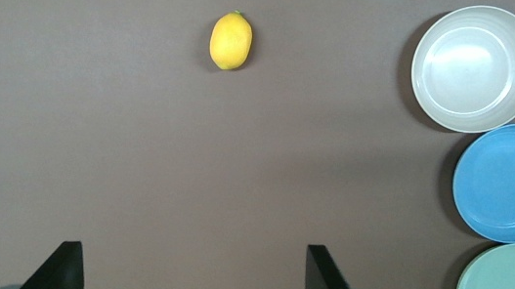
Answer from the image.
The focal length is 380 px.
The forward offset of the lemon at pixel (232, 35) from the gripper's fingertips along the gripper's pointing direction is 415 mm.
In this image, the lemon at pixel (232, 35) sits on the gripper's right.
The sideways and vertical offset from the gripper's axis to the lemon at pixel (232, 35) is 29 mm to the right and 153 mm up.
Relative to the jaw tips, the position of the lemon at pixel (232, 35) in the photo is higher.
